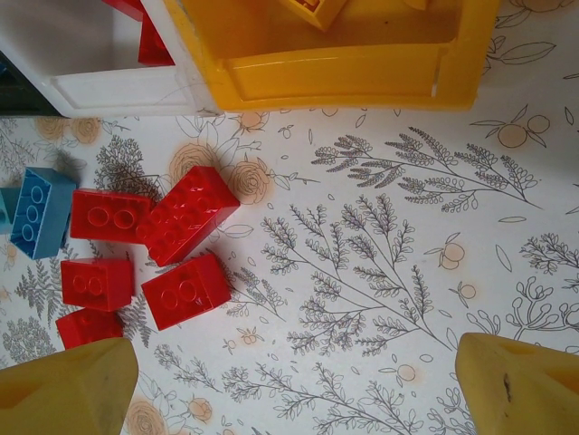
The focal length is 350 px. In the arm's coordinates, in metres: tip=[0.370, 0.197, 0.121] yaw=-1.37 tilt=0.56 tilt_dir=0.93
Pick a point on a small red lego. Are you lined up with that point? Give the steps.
Small red lego: at (192, 289)
Where the gripper would land: (370, 276)
Offset right in the image ≈ -0.103 m
Offset up in the image ≈ -0.011 m
Image right, in the arm's axes = (cos(yaw), sin(yaw)) = (cos(-1.37), sin(-1.37)) = (0.199, -0.980)
Image up, in the arm's axes = (-sin(yaw), cos(yaw)) = (0.980, 0.199)
Move = offset right · image right + offset up · image up = -0.103 · (0.199, -0.980) + (-0.011) · (0.980, 0.199) = (-0.031, 0.099) m
New position = tip + move = (0.370, 0.197) + (-0.031, 0.099) = (0.339, 0.296) m
Distance to move = √((-0.031)² + 0.099²) = 0.104 m
Lined up (within 0.02 m)? 0.104 ≥ 0.02, so no
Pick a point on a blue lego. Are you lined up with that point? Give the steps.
Blue lego: at (45, 201)
Where the gripper would land: (370, 276)
Offset right in the image ≈ -0.236 m
Offset up in the image ≈ 0.045 m
Image right, in the arm's axes = (cos(yaw), sin(yaw)) = (cos(-1.37), sin(-1.37)) = (0.199, -0.980)
Image up, in the arm's axes = (-sin(yaw), cos(yaw)) = (0.980, 0.199)
Move = offset right · image right + offset up · image up = -0.236 · (0.199, -0.980) + 0.045 · (0.980, 0.199) = (-0.003, 0.240) m
New position = tip + move = (0.370, 0.197) + (-0.003, 0.240) = (0.367, 0.437) m
Distance to move = √((-0.003)² + 0.240²) = 0.240 m
Lined up (within 0.02 m)? 0.240 ≥ 0.02, so no
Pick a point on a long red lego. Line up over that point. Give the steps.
Long red lego: at (109, 217)
Where the gripper would land: (370, 276)
Offset right in the image ≈ -0.169 m
Offset up in the image ≈ 0.033 m
Image right, in the arm's axes = (cos(yaw), sin(yaw)) = (cos(-1.37), sin(-1.37)) = (0.199, -0.980)
Image up, in the arm's axes = (-sin(yaw), cos(yaw)) = (0.980, 0.199)
Move = offset right · image right + offset up · image up = -0.169 · (0.199, -0.980) + 0.033 · (0.980, 0.199) = (-0.001, 0.172) m
New position = tip + move = (0.370, 0.197) + (-0.001, 0.172) = (0.369, 0.369) m
Distance to move = √((-0.001)² + 0.172²) = 0.172 m
Lined up already (within 0.02 m)? 0.172 ≥ 0.02, so no
